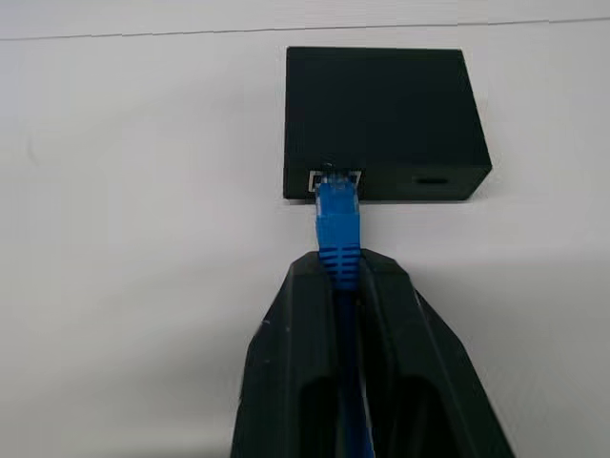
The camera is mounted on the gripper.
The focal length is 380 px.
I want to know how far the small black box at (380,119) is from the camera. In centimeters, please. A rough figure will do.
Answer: Roughly 10 cm
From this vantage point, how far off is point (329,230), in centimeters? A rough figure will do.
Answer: Roughly 9 cm
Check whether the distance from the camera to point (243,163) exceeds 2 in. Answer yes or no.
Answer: Yes
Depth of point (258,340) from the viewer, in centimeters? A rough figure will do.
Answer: Roughly 7 cm
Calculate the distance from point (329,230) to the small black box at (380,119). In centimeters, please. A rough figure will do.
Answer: Roughly 4 cm
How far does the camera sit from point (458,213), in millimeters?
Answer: Roughly 111 mm
